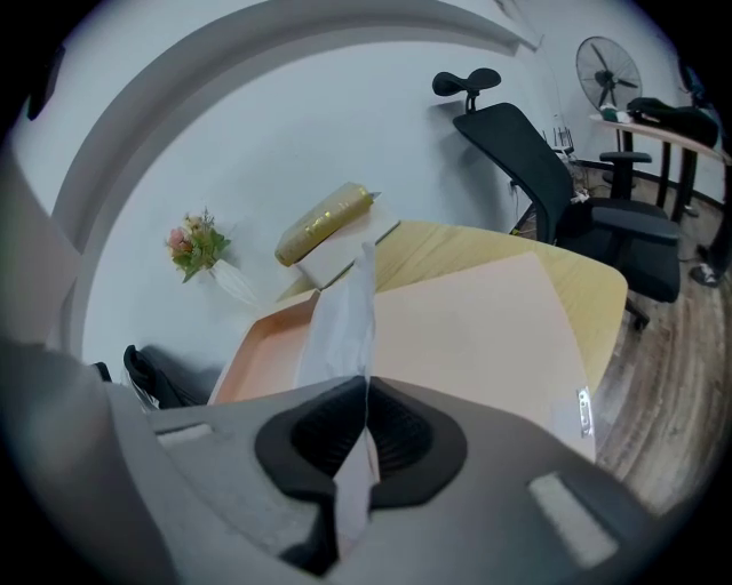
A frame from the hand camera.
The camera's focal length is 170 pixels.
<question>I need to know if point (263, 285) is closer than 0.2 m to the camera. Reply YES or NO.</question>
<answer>NO.</answer>
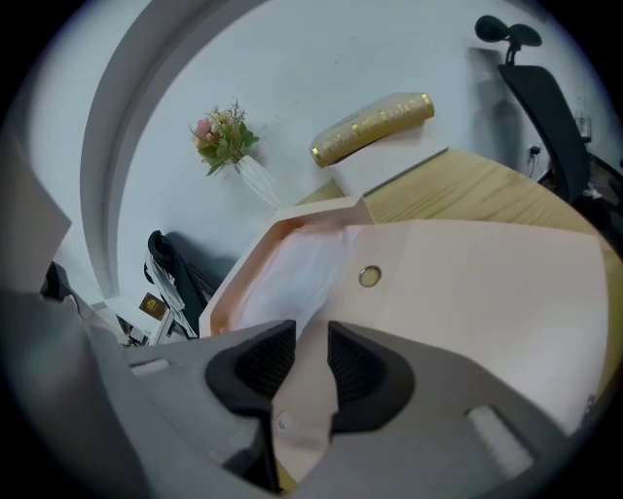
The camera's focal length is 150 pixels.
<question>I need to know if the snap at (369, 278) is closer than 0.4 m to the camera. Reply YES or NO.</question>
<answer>YES.</answer>
